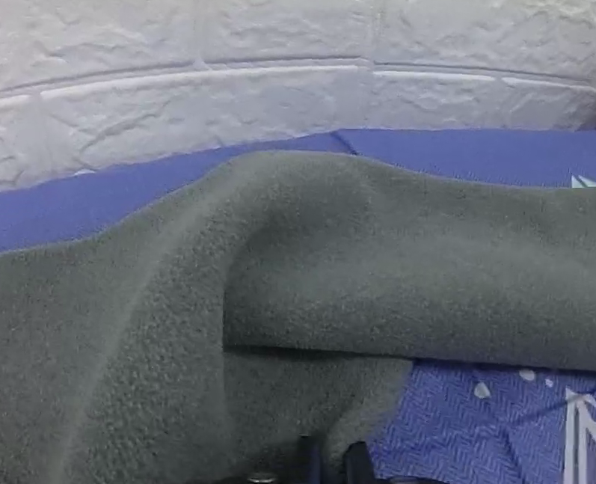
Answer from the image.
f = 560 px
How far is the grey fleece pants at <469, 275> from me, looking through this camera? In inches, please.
7.0 inches
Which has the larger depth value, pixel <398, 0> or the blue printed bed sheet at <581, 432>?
Pixel <398, 0>
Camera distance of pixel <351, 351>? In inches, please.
6.8 inches
